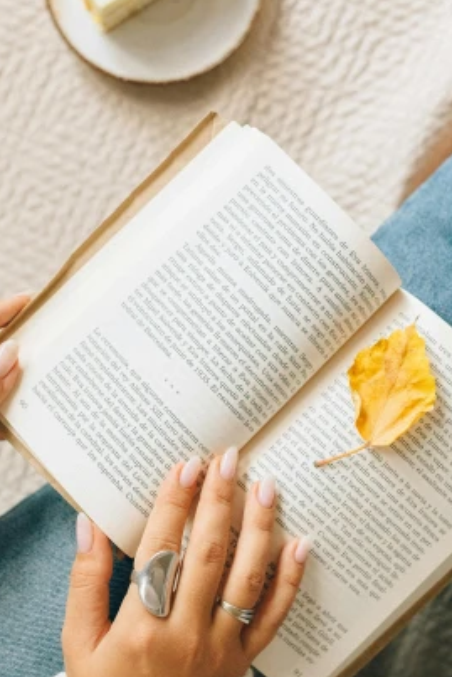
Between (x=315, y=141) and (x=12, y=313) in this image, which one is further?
(x=315, y=141)

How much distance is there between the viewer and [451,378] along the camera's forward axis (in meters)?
0.59

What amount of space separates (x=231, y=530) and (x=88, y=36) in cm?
42

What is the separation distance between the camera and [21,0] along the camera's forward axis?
2.83ft

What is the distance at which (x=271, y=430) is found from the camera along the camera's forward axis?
0.61 metres

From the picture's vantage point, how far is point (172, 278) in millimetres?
583

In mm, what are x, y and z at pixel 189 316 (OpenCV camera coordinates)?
(-20, -12, 581)

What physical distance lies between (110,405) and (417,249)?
0.23 meters

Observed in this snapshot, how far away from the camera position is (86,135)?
860mm

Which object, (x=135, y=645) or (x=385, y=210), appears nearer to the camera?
(x=135, y=645)

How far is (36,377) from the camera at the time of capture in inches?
23.2

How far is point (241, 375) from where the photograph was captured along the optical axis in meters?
0.58

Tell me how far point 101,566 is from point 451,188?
1.11 ft

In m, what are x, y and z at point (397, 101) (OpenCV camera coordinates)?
(0.14, -0.19, 0.85)

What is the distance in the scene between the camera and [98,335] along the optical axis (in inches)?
23.1

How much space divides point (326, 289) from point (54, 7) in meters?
0.38

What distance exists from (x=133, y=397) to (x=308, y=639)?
17cm

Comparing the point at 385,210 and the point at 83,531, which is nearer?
the point at 83,531

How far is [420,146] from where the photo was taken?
839mm

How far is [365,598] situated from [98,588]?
15cm

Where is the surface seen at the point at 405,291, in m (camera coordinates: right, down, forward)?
(0.11, -0.03, 0.63)
